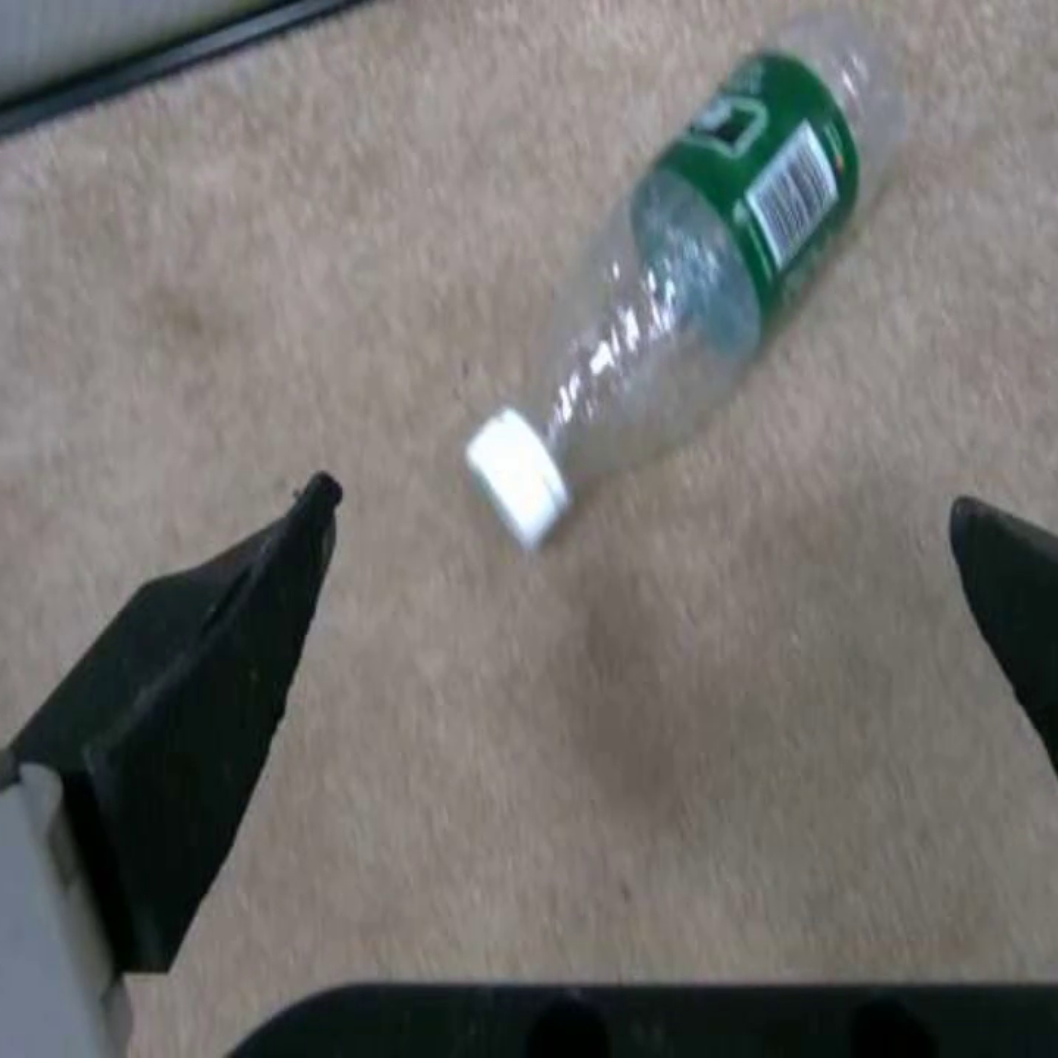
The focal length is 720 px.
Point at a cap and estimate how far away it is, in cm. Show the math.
Location: (516, 478)
Opposite edges: (489, 497), (552, 457)
Apparent size = sqrt((552 - 489)**2 + (497 - 457)**2) = 75 px
Physical size ~ 2.1 cm
Depth = focal length * physical size / apparent size = 720 * 2.1 / 75 = 20.2 cm
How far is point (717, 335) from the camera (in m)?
0.231
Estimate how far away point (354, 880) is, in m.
0.208
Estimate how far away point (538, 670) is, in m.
0.224
